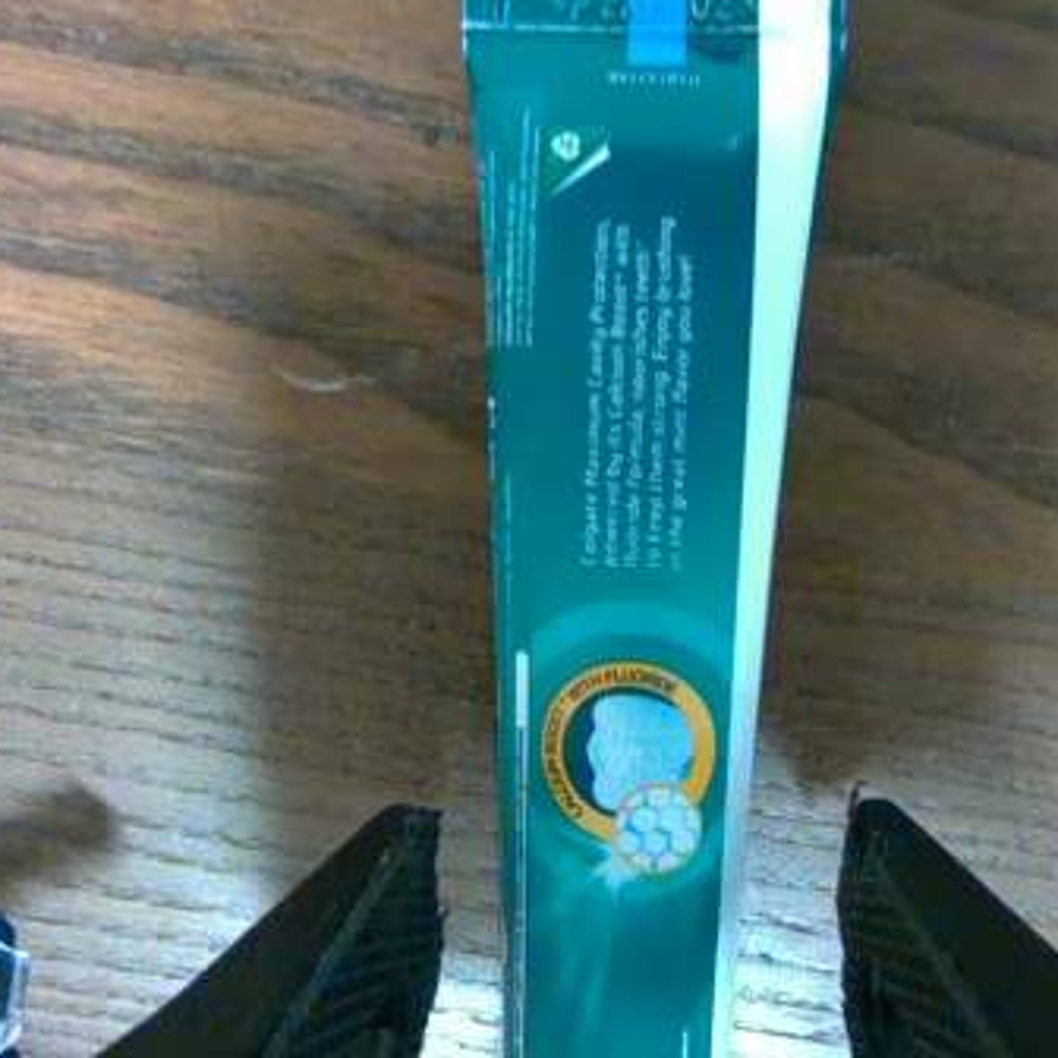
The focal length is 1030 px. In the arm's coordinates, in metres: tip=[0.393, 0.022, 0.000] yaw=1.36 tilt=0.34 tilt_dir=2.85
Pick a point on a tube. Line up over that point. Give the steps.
Tube: at (650, 67)
Where the gripper would land: (608, 855)
Offset right in the image ≈ 0.002 m
Offset up in the image ≈ 0.068 m
Image right, in the arm's axes = (cos(yaw), sin(yaw)) = (cos(1.36), sin(1.36)) = (0.209, 0.978)
Image up, in the arm's axes = (-sin(yaw), cos(yaw)) = (-0.978, 0.209)
Move = offset right * image right + offset up * image up = 0.002 * (0.209, 0.978) + 0.068 * (-0.978, 0.209) = (-0.066, 0.016) m
Target = tip + move = (0.393, 0.022) + (-0.066, 0.016) = (0.327, 0.038) m
Length of the move = sqrt((-0.066)^2 + 0.016^2) = 0.068 m
Lined up before moving (within 0.02 m)? 0.068 >= 0.02, so no
